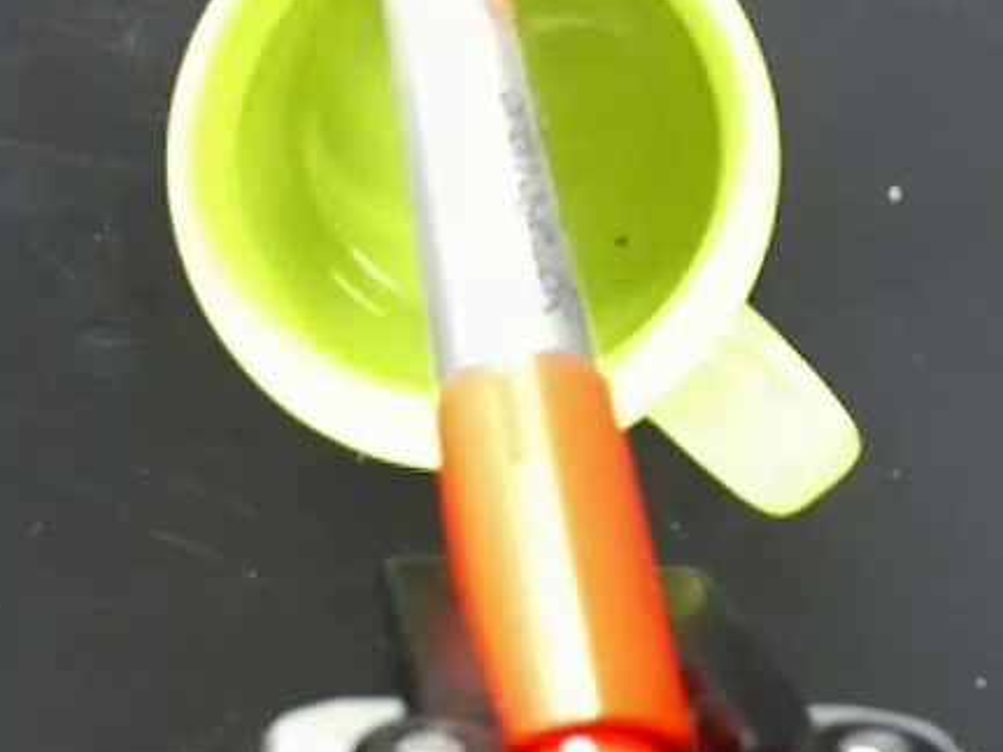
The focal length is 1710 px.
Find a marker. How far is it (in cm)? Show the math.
Location: (485, 161)
Endpoints: (439, 393), (595, 356)
Size in pixels = sqrt((595 - 439)^2 + (393 - 356)^2) = 160 px
True size ≈ 1.6 cm
Distance from the camera = focal length * true size / size in pixels = 1710 * 1.6 / 160 = 17.1 cm
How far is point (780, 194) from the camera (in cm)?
32.4
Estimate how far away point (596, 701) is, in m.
0.143
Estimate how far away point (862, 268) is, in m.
0.325
